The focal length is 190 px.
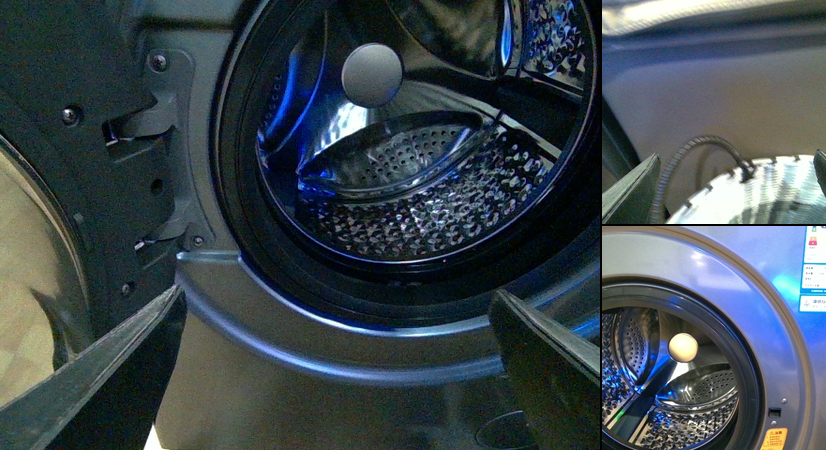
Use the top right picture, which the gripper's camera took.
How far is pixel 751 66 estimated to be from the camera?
0.222m

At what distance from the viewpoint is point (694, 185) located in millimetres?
384

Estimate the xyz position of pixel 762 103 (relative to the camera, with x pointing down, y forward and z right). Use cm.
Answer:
(-1.1, 24.9, 6.6)

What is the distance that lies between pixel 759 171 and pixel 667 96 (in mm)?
180

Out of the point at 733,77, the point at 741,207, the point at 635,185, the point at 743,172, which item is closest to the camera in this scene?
the point at 635,185

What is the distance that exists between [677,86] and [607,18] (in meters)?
0.103

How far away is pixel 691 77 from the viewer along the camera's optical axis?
23.9cm

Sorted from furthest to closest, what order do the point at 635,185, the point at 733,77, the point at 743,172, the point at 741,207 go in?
the point at 741,207, the point at 743,172, the point at 733,77, the point at 635,185

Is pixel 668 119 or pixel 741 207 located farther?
pixel 741 207

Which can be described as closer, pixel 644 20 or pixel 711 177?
pixel 644 20

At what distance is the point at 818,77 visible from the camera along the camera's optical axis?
0.221 meters

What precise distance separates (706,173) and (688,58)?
226 millimetres

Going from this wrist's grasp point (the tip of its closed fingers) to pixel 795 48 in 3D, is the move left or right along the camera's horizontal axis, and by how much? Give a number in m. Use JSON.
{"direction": "right", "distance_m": 0.082}

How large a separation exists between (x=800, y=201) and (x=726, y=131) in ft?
0.725

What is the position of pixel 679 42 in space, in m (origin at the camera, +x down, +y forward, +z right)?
(-0.080, 0.215, -0.040)

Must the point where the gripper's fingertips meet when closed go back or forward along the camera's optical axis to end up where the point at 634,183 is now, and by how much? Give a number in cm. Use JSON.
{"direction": "back", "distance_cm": 2.5}

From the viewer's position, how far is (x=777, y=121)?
262 millimetres

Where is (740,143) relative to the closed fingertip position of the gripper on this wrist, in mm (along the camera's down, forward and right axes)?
(27, 196, 33)

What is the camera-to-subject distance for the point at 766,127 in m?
0.271

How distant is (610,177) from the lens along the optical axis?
36.1 cm

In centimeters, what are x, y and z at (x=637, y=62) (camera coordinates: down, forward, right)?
(-6.3, 23.6, -9.6)

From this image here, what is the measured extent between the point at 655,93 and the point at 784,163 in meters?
0.222

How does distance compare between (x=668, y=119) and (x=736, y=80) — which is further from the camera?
(x=668, y=119)

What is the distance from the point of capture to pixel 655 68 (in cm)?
23.8

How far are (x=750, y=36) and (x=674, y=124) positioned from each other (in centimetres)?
16.8

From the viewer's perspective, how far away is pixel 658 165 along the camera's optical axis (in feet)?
0.326

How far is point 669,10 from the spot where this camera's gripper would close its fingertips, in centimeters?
14.5
